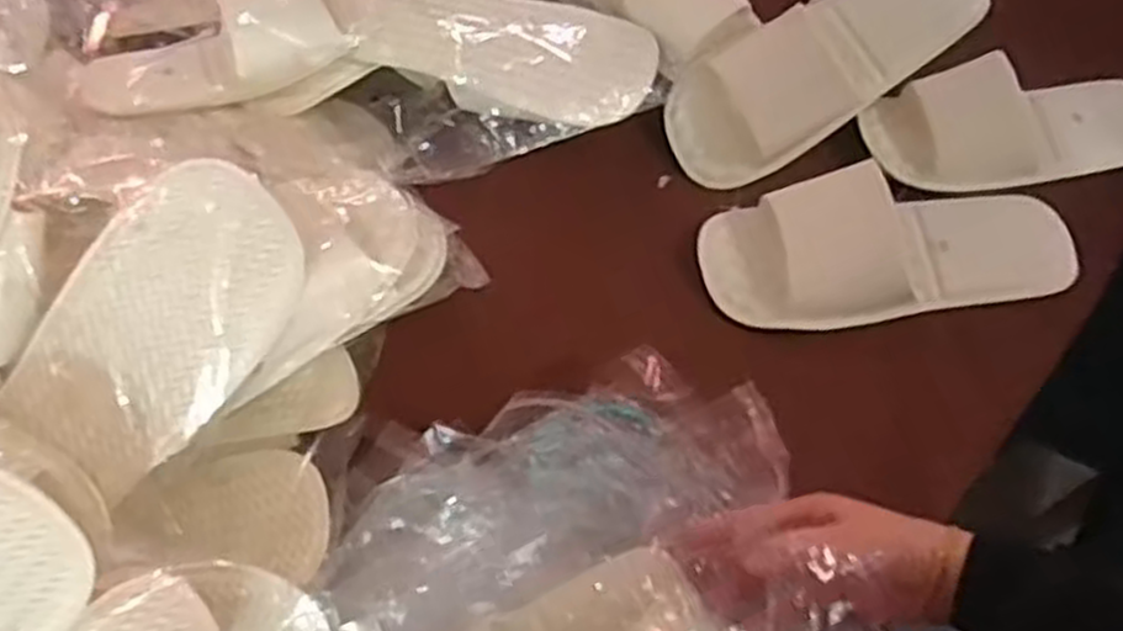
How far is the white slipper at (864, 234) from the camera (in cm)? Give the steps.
Edges: (699, 270), (1058, 212)
True size across the line of sight ≈ 26.7 cm
Apparent size = √((1058 - 699)² + (270 - 212)²) = 364 px
Focal length ≈ 950 px
Depth = focal length × true size / apparent size = 950 × 26.7 / 364 = 69.7 cm
